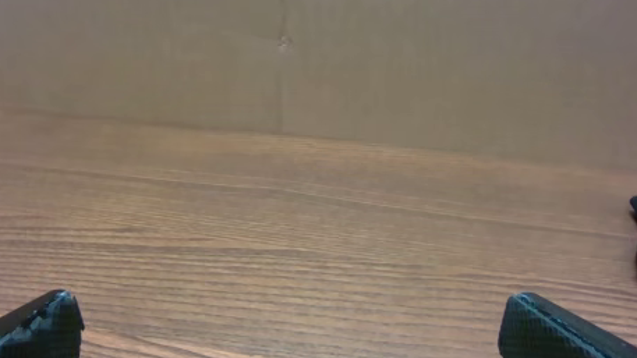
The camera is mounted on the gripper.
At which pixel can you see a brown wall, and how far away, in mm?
(282, 13), 561 mm

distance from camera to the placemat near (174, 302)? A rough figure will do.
I can't spot any placemat.

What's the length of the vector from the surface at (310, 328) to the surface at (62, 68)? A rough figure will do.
541 mm.

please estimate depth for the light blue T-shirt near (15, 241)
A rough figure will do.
I don't see a light blue T-shirt.

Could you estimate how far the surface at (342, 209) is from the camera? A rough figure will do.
485 mm.

